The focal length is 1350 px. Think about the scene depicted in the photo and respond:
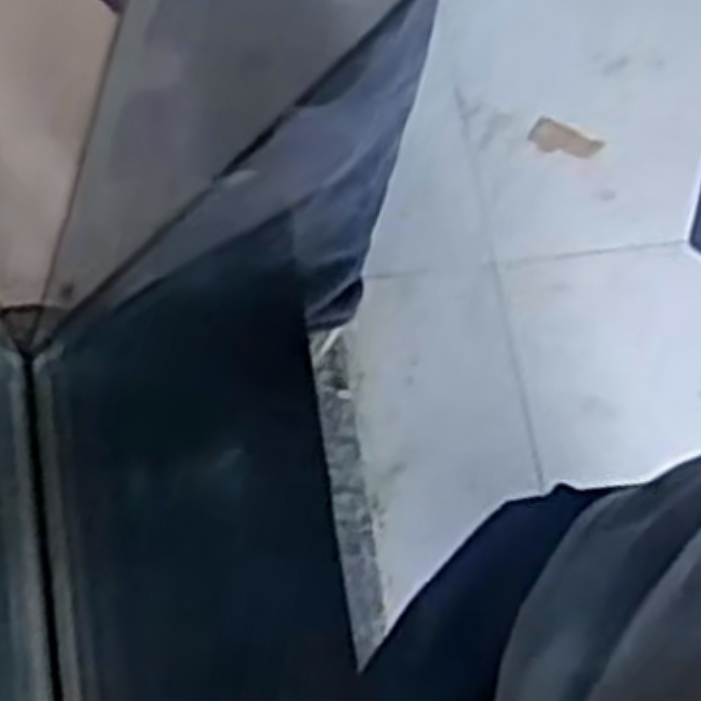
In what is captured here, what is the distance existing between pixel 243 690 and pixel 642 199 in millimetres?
783

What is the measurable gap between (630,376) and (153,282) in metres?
0.62

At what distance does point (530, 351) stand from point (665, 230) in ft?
0.74

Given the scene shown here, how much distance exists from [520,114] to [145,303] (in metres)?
0.62

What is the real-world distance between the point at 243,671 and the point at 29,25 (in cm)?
106.7

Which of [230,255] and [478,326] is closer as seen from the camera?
[230,255]

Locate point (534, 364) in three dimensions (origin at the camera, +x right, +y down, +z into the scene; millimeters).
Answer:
(223, 17, 1671)

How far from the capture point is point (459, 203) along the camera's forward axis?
172.5 centimetres

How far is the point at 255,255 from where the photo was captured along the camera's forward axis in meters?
1.33

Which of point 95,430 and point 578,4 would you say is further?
point 578,4

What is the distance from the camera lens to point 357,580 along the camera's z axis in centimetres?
151.4

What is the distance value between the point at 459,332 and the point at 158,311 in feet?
1.43

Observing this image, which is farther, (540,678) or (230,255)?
(230,255)

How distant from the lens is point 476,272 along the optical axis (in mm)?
1696

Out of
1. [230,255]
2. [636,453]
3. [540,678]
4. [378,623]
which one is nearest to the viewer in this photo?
[540,678]

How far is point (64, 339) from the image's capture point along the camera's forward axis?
4.903 ft

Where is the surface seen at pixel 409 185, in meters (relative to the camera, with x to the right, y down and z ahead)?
(0.074, -0.209, 1.726)

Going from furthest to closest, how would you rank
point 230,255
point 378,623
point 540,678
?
point 378,623 > point 230,255 > point 540,678

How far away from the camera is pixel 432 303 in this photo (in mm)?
1675

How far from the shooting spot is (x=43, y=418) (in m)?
1.59

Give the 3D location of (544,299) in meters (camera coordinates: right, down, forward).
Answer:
(0.238, -0.063, 1.693)

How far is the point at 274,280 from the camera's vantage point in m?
1.34

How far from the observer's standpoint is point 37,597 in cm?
159.5
